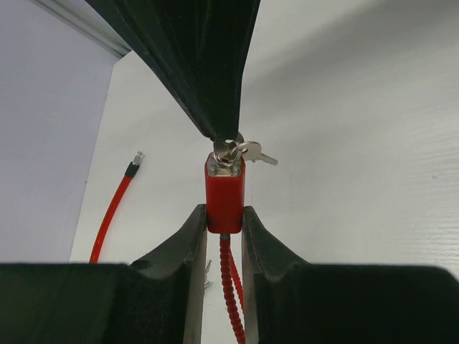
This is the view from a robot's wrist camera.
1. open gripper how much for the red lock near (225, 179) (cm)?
It measures about 1.7 centimetres.
